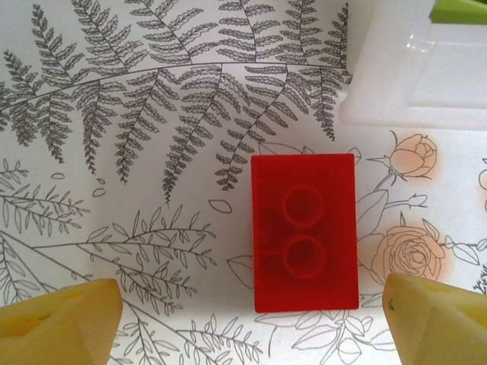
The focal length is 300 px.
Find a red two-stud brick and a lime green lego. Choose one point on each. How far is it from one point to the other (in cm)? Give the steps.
Red two-stud brick: pixel (303, 193), depth ≈ 9.2 cm
Lime green lego: pixel (449, 11), depth ≈ 9.5 cm
Gap in the image plane ≈ 7.5 cm
Depth gap = 9.5 − 9.2 = 0.3 cm
Total distance = √(gap in the image plane² + depth gap²) = √(7.5² + 0.3²) = 7.5 cm
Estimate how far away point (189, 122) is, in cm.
11.4
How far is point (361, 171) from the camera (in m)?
0.115
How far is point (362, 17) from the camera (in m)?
0.112
